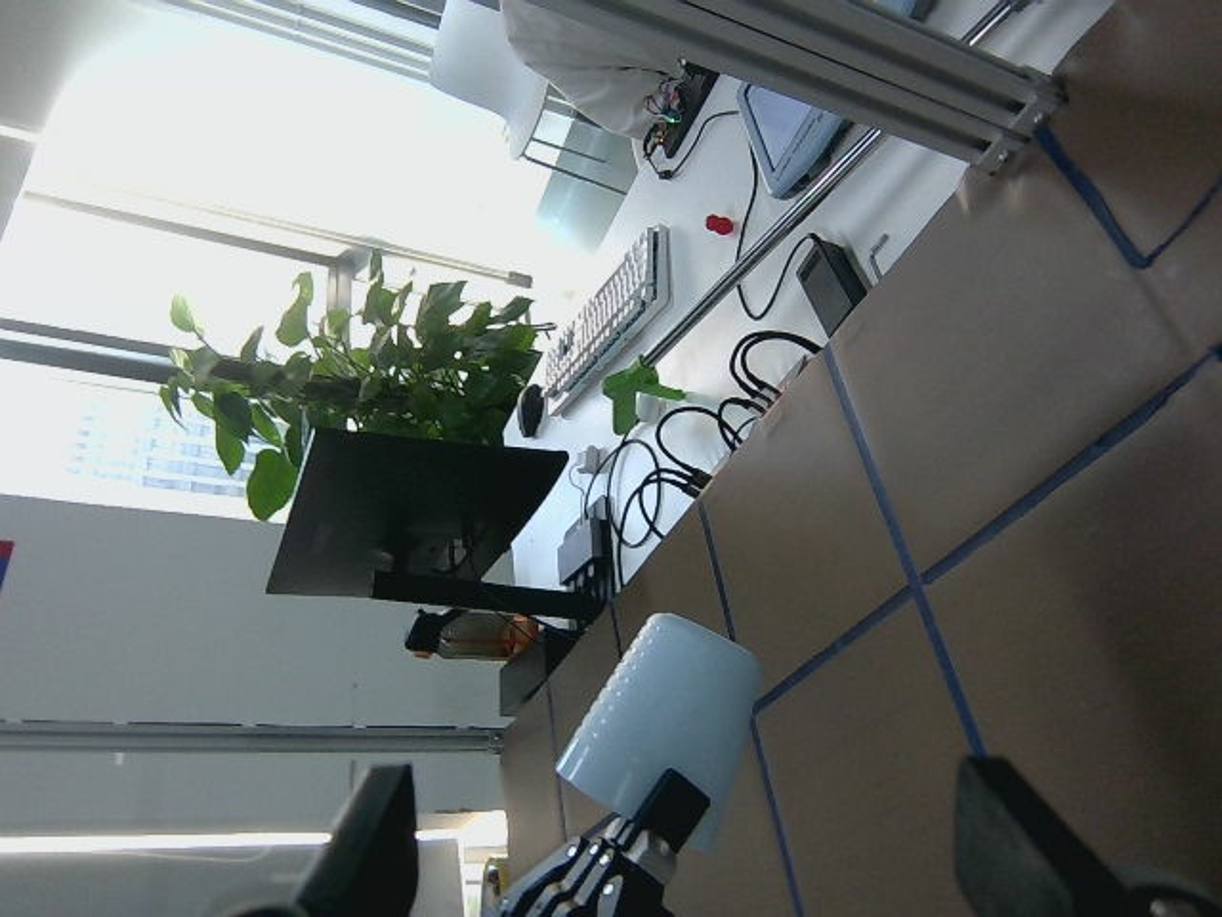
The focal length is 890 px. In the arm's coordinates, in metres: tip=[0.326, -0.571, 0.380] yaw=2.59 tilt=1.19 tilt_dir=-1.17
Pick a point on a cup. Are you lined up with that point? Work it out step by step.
Cup: pixel (659, 717)
Where the gripper would land if lowered straight down: right of the picture
Gap right in the picture ≈ -0.239 m
Gap up in the picture ≈ 0.058 m
Picture right, in the arm's axes = (cos(yaw), sin(yaw)) = (cos(2.59), sin(2.59)) = (-0.852, 0.524)
Picture up, in the arm's axes = (-sin(yaw), cos(yaw)) = (-0.524, -0.852)
Move = gap right × picture right + gap up × picture up = -0.239 × (-0.852, 0.524) + 0.058 × (-0.524, -0.852) = (0.173, -0.175) m
Goal = tip + move = (0.326, -0.571) + (0.173, -0.175) = (0.499, -0.746) m
Distance to move = √(0.173² + (-0.175)²) = 0.246 m
Lined up (within 0.02 m)? 0.246 ≥ 0.02, so no
